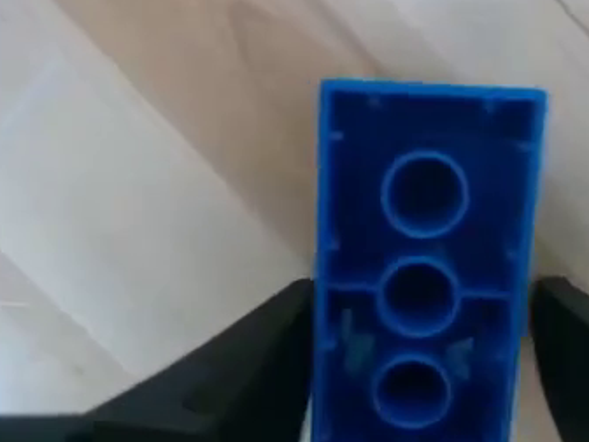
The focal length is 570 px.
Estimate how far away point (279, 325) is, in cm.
8.2
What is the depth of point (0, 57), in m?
0.103
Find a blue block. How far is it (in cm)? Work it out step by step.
Pixel: (430, 148)
Edges: (317, 279), (525, 291)
Span in the image = sqrt((525 - 317)^2 + (291 - 279)^2) = 208 px
Real span ≈ 3.3 cm
Depth = focal length * real span / span in the image = 570 * 3.3 / 208 = 9.0 cm
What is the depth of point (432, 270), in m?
0.096
